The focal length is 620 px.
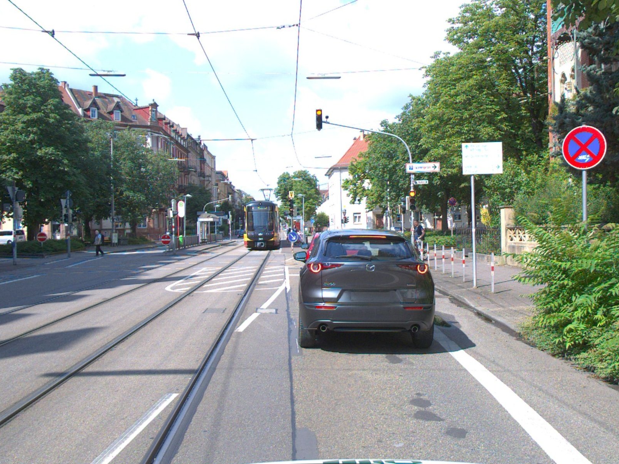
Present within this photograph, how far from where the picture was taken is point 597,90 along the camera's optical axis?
12.4 m

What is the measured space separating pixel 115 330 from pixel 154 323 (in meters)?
0.89

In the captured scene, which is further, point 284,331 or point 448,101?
point 448,101

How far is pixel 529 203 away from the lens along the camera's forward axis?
20.6 meters

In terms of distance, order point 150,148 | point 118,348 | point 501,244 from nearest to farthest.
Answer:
point 118,348 < point 501,244 < point 150,148

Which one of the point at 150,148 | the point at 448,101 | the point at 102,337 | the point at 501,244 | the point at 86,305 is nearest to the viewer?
the point at 102,337

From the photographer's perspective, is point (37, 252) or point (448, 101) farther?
point (37, 252)

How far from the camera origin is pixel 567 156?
8675 millimetres

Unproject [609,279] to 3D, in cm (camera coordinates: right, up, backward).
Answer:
(366, -55, -747)

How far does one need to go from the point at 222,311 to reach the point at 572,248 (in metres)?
6.76

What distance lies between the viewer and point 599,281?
752cm

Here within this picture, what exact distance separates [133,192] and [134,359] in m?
67.8

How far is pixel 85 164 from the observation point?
5312 centimetres

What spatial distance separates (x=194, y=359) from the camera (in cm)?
750

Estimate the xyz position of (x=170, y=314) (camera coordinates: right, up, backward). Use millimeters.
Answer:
(-2568, -1448, -11675)

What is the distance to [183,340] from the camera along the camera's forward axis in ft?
28.8

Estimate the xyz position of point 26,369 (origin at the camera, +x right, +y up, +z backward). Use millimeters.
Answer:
(-3179, -1471, -7208)

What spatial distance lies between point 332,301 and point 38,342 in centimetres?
439

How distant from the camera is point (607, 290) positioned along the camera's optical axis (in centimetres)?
719

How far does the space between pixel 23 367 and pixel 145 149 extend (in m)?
70.0

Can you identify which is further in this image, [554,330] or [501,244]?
[501,244]

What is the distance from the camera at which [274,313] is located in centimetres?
1161

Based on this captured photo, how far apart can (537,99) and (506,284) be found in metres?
25.4
